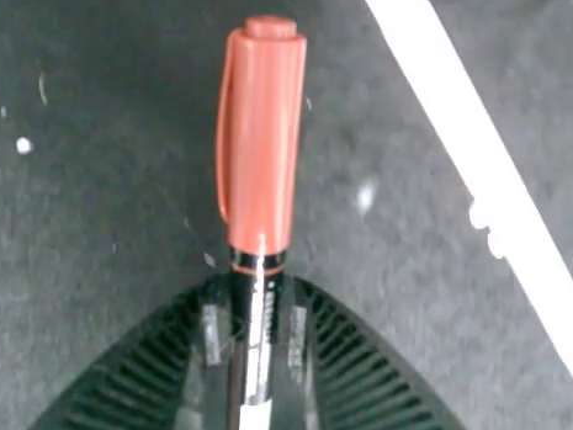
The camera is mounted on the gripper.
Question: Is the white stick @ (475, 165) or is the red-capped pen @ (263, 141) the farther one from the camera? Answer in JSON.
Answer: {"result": "white stick"}

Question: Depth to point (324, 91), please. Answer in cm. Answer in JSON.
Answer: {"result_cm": 14.6}

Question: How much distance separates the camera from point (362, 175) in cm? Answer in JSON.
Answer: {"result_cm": 15.6}

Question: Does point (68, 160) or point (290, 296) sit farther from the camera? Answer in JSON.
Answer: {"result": "point (68, 160)"}

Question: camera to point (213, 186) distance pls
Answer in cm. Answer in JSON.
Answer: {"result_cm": 15.7}

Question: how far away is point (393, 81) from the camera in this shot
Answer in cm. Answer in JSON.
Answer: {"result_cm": 14.5}

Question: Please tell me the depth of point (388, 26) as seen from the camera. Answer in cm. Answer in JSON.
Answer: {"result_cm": 13.8}

